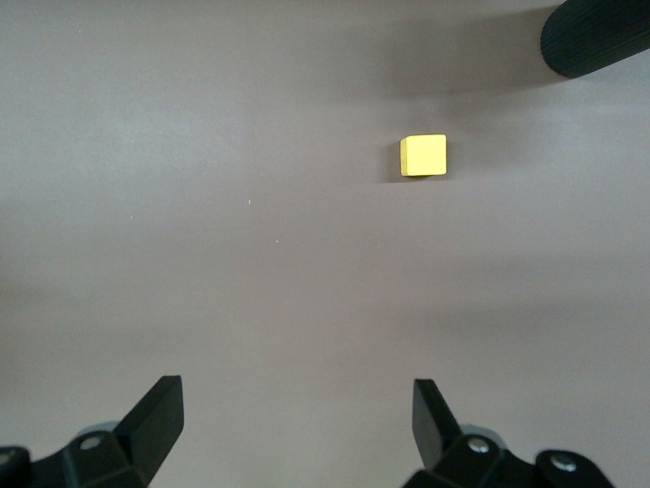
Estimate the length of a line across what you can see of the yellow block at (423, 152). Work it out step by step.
Real size ~ 5.2 cm
Endpoints: (423, 134), (423, 176)
Apparent size = 176 - 134 = 42 px
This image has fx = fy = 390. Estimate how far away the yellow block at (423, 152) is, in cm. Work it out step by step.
Distance from the camera = focal length * real size / apparent size = 390 * 5.2 / 42 = 48.3 cm
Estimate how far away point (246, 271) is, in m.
0.57
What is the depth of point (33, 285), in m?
0.58
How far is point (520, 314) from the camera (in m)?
0.57
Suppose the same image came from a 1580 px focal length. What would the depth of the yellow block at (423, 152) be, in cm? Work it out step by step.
Distance from the camera = focal length * real size / apparent size = 1580 * 5.2 / 42 = 195.6 cm
